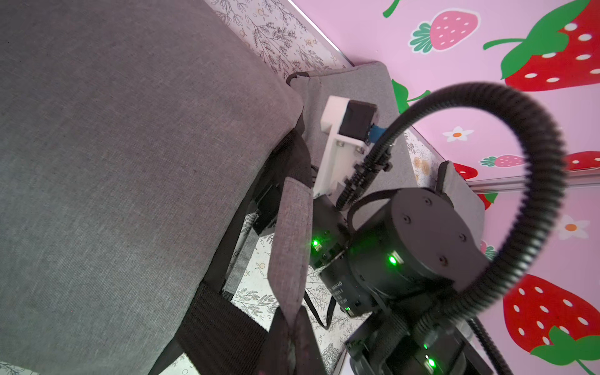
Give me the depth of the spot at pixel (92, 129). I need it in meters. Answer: 0.139 meters
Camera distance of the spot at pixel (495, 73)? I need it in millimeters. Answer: 405 millimeters
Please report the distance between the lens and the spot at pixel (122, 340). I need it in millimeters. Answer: 123 millimeters
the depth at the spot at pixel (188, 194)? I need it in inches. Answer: 6.1 inches
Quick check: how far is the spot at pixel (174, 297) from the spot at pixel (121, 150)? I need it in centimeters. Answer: 10.0 centimeters
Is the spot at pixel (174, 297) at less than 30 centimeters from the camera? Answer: Yes
